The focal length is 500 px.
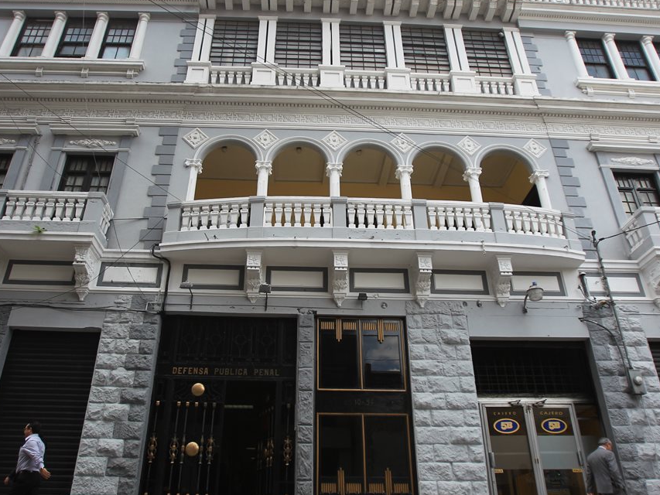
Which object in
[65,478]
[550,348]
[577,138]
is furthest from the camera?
[577,138]

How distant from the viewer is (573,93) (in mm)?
14498

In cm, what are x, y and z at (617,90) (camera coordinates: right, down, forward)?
(835, -459, 1460)

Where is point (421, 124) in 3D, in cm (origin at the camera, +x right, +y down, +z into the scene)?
(246, -333, 1343)

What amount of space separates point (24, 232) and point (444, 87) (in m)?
11.2

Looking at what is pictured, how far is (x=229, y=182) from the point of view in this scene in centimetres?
1517

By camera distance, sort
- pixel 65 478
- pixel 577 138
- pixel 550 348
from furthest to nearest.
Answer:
pixel 577 138, pixel 550 348, pixel 65 478

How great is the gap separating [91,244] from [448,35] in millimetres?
11970

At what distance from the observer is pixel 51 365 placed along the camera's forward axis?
10311 mm

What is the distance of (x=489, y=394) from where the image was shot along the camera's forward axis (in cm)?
1092

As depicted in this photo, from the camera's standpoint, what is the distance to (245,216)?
11.2m

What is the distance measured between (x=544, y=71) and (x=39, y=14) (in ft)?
50.4

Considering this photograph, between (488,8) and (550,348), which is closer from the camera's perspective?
(550,348)

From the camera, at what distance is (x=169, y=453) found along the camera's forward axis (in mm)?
9665

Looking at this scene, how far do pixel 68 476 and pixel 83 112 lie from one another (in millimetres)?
8839

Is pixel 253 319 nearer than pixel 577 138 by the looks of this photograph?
Yes

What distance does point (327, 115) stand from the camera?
1329cm

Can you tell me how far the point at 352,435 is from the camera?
9.95 metres

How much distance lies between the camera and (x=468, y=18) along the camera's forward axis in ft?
51.6

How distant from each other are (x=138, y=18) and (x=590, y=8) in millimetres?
14221

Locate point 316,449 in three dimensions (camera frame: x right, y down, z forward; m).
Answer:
(-0.26, 3.94, 9.75)

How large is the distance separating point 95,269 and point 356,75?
859 cm

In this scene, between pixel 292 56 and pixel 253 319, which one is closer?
pixel 253 319
